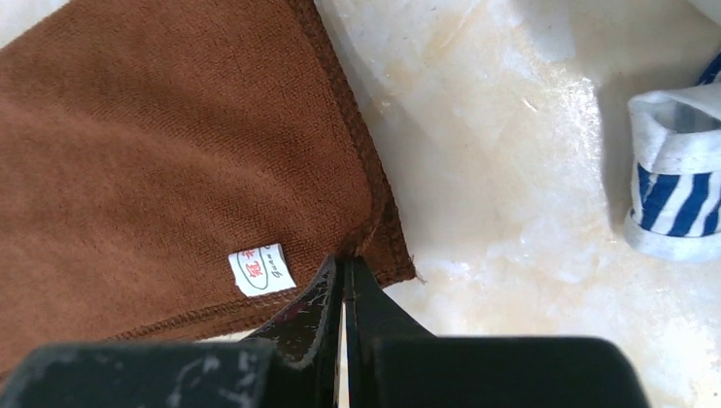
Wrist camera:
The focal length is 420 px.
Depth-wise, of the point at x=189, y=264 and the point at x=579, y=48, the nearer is the point at x=579, y=48.
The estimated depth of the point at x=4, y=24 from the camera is 178 mm.
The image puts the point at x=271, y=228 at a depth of 171 mm.
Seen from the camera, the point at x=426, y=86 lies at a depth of 148 mm.
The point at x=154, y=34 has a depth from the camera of 156 mm.
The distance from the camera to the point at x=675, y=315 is 155 mm.
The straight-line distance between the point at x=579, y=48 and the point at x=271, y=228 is 128 mm.
